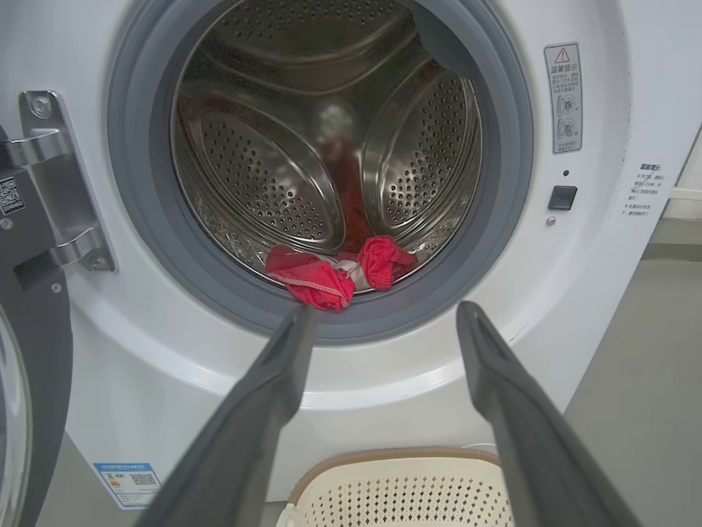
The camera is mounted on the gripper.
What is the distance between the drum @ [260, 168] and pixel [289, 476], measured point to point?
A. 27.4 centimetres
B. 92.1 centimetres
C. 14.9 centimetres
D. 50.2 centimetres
D.

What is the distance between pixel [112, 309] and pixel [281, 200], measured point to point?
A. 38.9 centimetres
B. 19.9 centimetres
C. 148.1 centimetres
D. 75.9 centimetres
A.

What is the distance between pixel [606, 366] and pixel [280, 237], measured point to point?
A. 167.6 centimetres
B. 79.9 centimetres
B.

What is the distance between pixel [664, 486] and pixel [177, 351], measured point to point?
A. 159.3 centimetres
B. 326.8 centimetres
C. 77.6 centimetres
C.

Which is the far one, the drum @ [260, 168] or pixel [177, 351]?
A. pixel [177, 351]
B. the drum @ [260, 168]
B.

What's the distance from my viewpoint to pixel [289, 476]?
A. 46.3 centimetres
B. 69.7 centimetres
A.

